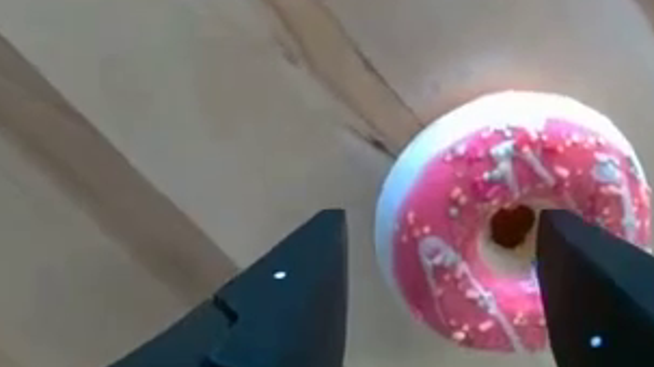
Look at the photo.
**Question:** Estimate, in the real 3D scene, the distance from the point at (193, 260) to the point at (1, 199).
**Answer:** 3.4 cm

**Question:** Depth estimate for the point at (456, 236), please.
**Answer:** 11.6 cm

**Question:** Could you work out the distance between the point at (456, 236) and the point at (100, 294)?
**Answer:** 6.7 cm

**Question:** Guess how far the point at (193, 260) is from the lens.
**Answer:** 13.4 cm

**Question:** How far back from the lens is the point at (100, 294)?
**Answer:** 13.5 cm

**Question:** From the camera, how far is the point at (137, 80)?
**Answer:** 11.9 cm

**Question:** 8 cm: is the point at (404, 35) farther than that from the camera? Reply YES or NO.
**Answer:** YES

**Question:** Is the point at (1, 199) or is the point at (497, 365) the farther one from the camera?
**Answer:** the point at (497, 365)

